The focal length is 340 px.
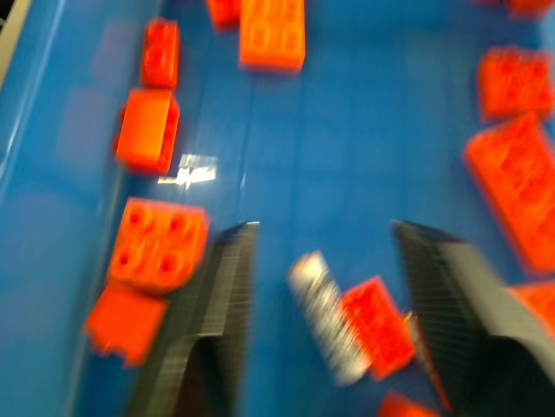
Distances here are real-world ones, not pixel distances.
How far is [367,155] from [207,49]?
0.10 m

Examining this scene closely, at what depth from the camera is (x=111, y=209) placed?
14.9cm

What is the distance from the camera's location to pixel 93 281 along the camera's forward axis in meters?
0.14

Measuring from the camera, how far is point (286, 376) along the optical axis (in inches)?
5.09

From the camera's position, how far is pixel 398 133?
16.3 cm

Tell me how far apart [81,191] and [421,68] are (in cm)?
16.8

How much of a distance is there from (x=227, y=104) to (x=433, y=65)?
0.349 ft

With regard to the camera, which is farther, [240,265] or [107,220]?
[107,220]

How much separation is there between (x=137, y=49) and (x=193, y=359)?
16.0cm

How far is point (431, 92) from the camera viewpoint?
0.551 feet

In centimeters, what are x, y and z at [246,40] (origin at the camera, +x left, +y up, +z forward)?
(1.3, 8.1, 16.4)

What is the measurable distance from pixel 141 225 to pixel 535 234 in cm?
15.3

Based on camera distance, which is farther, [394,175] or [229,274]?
[394,175]

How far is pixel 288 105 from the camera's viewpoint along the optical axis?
0.17 m

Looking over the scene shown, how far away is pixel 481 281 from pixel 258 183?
106 millimetres

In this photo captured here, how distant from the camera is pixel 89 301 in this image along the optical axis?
13.5cm

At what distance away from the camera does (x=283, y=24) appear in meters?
0.17

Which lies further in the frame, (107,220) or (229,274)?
(107,220)

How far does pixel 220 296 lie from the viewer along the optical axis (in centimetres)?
6.7

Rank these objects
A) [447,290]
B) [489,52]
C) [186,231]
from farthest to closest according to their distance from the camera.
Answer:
[489,52] → [186,231] → [447,290]

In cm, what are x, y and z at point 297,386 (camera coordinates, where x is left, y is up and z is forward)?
(-0.9, -6.7, 12.8)

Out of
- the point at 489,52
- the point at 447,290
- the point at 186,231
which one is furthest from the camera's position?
the point at 489,52

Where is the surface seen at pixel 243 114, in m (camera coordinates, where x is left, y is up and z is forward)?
(0.015, 0.046, 0.168)
